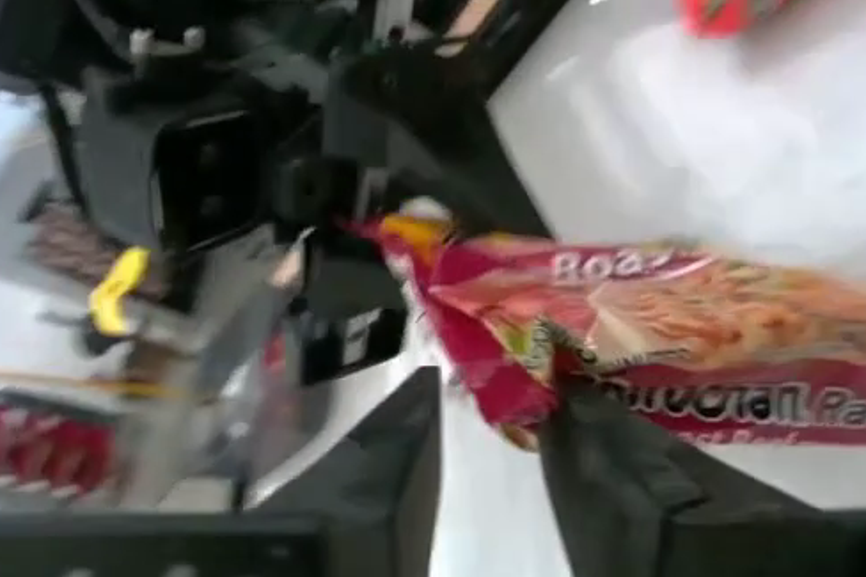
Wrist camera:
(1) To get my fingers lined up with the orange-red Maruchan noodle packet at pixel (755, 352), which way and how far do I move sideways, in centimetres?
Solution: 4.8 to the right
